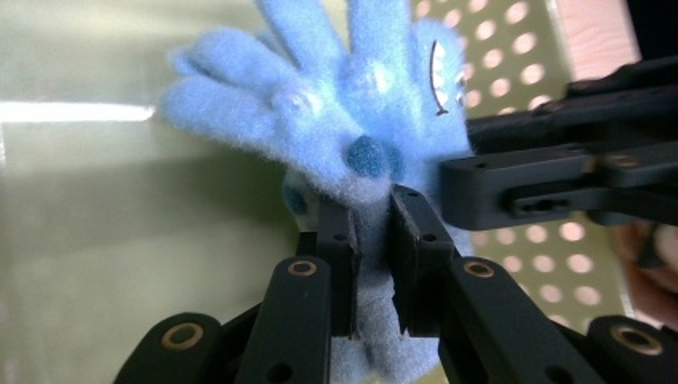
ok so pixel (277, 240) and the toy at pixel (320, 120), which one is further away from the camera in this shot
pixel (277, 240)
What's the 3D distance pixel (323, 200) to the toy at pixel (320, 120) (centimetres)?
2.1cm
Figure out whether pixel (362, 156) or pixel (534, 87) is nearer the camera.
pixel (362, 156)
